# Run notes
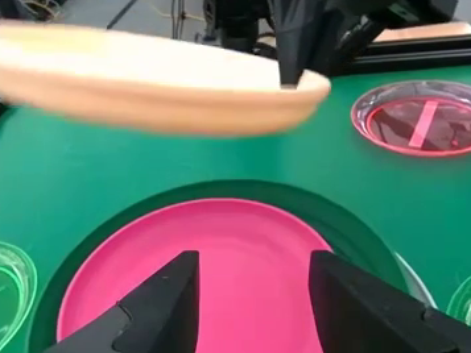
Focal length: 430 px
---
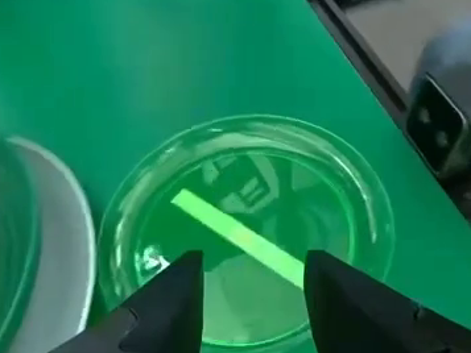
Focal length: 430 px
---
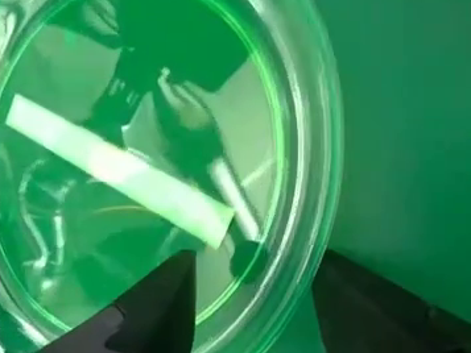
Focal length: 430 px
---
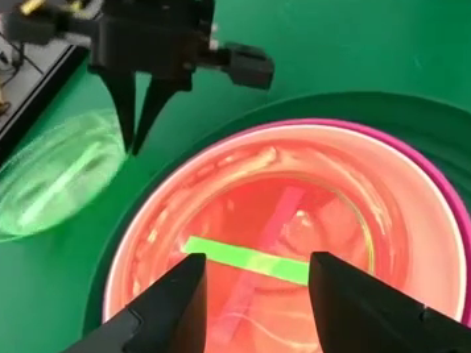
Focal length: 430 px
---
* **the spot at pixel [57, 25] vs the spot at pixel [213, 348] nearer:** The spot at pixel [213, 348]
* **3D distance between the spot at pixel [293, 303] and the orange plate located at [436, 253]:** 2.8in
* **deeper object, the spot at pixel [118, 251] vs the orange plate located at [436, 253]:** The spot at pixel [118, 251]
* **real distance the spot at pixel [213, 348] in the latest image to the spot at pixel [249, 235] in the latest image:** 2.6in
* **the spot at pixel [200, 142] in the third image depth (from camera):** 4.7in
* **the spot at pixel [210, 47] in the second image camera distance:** 13.7in
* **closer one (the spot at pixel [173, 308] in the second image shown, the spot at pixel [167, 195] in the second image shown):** The spot at pixel [173, 308] in the second image shown
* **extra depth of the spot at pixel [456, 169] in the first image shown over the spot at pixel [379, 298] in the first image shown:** 13.4in
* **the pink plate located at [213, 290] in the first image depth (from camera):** 12.1in
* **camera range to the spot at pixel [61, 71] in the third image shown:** 5.6in
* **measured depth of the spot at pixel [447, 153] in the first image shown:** 17.0in
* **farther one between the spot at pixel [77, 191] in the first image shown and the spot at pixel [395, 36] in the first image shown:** The spot at pixel [395, 36] in the first image shown
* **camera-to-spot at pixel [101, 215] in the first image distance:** 16.5in
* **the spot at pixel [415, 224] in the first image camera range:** 14.2in
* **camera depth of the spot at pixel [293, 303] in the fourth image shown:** 8.4in
